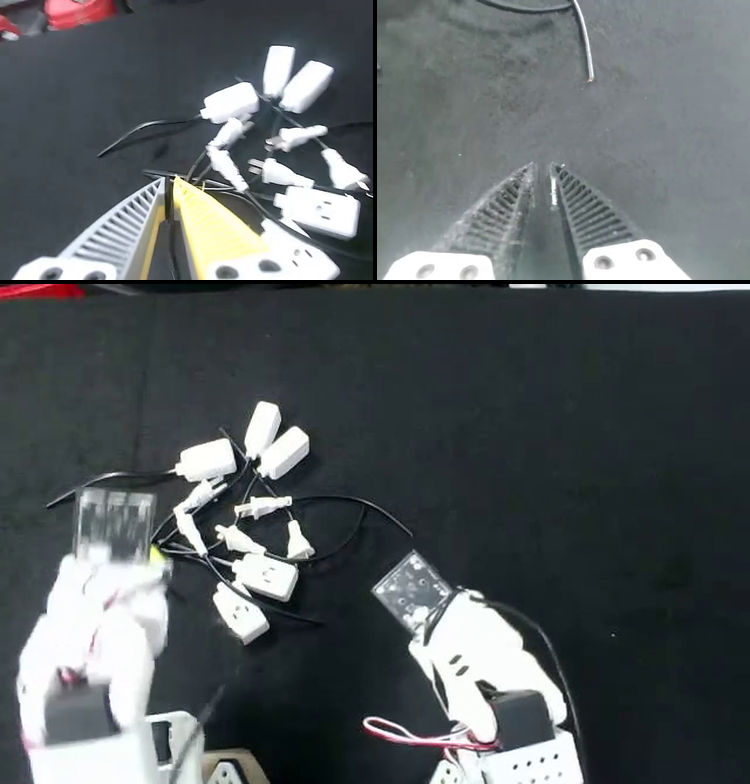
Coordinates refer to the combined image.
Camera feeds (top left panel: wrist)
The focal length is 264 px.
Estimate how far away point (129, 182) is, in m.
0.261
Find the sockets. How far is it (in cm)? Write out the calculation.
Pixel: (317, 211)
Endpoints: (312, 231), (319, 191)
Span in pixels = √((319 − 312)² + (231 − 191)²) = 41 px
Actual span ≈ 3.0 cm
Depth = focal length × actual span ÷ span in pixels = 264 × 3.0 ÷ 41 = 19.3 cm
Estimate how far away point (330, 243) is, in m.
0.204
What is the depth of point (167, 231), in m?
0.235
